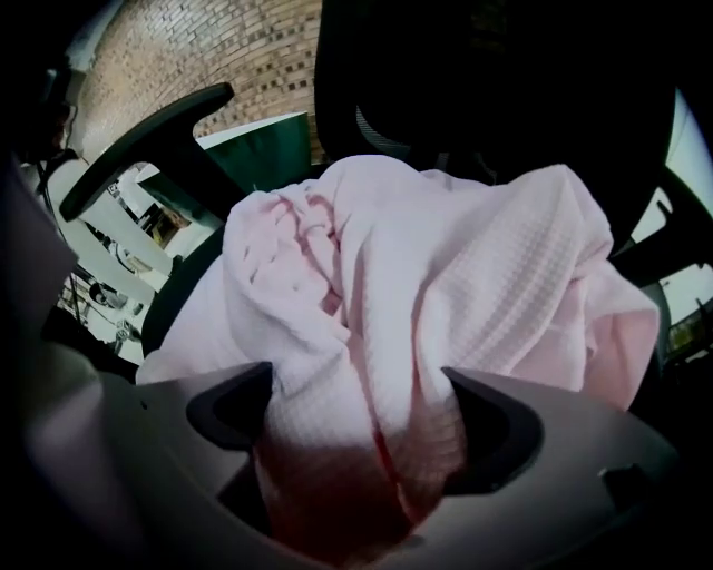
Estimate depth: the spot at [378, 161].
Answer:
13.6 centimeters
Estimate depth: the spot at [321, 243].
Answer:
11.4 centimeters
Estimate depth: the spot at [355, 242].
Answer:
11.1 centimeters
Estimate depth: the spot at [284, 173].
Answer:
83.7 centimeters
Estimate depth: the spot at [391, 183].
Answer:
12.9 centimeters
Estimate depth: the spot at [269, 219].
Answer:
11.9 centimeters
